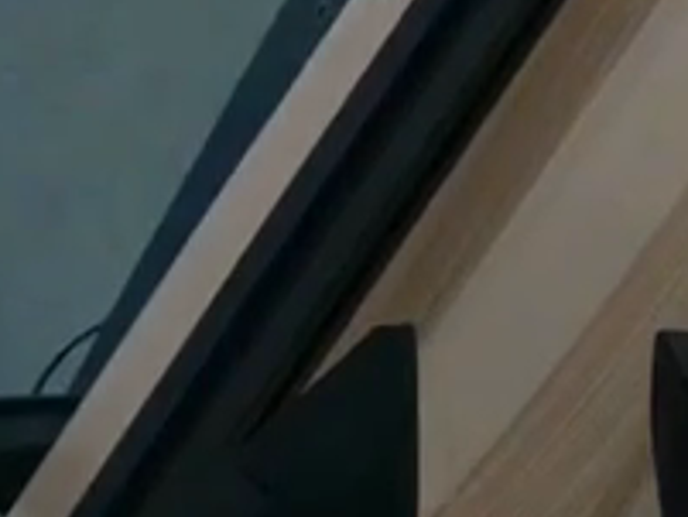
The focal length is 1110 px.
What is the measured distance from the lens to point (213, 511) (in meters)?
0.07

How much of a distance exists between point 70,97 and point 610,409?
1.17 metres

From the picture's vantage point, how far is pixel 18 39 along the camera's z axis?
133.5 centimetres

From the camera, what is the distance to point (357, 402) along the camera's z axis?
86 mm

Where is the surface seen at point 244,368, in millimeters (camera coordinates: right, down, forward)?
(-19, 21, 223)

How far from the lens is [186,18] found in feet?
4.09

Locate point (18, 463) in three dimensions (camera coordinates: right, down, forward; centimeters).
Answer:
(-7.8, 4.9, 28.1)

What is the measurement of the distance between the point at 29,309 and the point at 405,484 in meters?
1.26

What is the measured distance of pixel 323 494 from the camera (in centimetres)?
7.1

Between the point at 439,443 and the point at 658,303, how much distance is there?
5.2 centimetres

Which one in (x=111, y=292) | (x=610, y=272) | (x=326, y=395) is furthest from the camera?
(x=111, y=292)

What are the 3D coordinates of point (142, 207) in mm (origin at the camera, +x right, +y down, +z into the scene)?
(-217, -58, 1243)

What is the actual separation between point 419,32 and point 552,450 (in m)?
0.09

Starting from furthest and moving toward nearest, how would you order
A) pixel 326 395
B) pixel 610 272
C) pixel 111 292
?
pixel 111 292 > pixel 610 272 > pixel 326 395

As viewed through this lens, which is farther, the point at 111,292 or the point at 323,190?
the point at 111,292

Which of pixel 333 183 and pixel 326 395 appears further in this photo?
pixel 333 183

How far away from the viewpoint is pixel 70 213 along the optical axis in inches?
50.42

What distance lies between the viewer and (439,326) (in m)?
0.22

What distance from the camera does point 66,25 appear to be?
1.31 metres

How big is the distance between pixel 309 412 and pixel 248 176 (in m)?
0.15

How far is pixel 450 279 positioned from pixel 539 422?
3.4 cm

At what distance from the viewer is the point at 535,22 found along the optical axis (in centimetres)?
21.9
